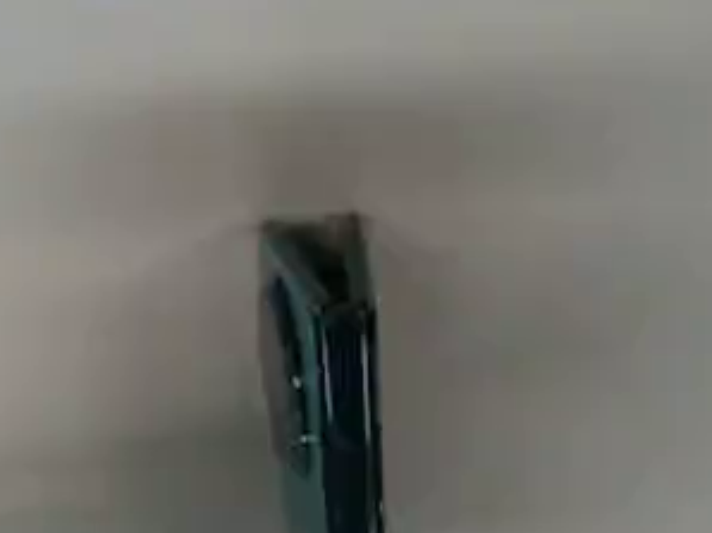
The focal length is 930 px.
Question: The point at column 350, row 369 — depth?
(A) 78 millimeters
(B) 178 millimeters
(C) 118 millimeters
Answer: (B)

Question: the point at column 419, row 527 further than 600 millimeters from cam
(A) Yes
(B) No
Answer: (B)

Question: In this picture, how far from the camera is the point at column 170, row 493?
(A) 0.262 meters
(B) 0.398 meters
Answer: (A)

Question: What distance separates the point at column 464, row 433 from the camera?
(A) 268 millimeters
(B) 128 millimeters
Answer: (A)

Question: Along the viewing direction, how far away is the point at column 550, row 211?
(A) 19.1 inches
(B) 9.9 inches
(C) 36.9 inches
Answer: (B)

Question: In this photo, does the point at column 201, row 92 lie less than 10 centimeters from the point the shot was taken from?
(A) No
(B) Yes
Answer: (A)

